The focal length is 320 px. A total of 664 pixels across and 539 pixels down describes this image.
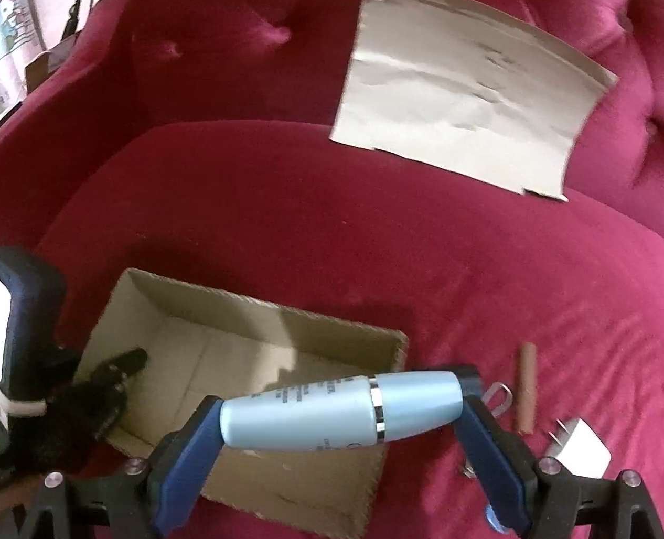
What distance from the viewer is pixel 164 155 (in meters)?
0.415

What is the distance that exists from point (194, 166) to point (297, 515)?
405 millimetres

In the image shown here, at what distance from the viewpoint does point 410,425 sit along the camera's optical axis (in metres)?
0.101

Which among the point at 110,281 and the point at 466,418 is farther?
the point at 110,281

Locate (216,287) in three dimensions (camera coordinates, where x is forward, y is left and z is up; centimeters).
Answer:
(28.3, 10.6, -1.4)

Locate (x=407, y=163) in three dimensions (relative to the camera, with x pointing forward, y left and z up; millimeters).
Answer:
(367, -89, 129)

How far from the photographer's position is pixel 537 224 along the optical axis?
313 millimetres

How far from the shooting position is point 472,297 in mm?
268

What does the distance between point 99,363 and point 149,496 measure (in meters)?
0.185

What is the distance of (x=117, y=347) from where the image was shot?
21.0 centimetres

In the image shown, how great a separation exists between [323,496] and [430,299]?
0.181 metres

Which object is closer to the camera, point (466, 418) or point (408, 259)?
point (466, 418)

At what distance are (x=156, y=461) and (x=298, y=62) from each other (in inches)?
18.39

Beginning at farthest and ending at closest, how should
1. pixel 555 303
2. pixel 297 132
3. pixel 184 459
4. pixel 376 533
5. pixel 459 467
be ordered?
pixel 297 132 → pixel 555 303 → pixel 459 467 → pixel 376 533 → pixel 184 459

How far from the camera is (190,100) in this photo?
0.459 metres

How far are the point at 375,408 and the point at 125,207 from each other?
40.6 centimetres

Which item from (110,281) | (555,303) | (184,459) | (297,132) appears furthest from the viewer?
(297,132)

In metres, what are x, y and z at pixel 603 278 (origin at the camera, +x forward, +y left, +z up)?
(0.272, -0.308, 0.002)

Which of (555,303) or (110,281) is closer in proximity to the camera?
(555,303)

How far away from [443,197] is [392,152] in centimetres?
9.1

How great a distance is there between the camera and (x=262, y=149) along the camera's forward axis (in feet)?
1.306

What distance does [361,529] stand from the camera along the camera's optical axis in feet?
0.399

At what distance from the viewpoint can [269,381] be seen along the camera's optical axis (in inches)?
9.10
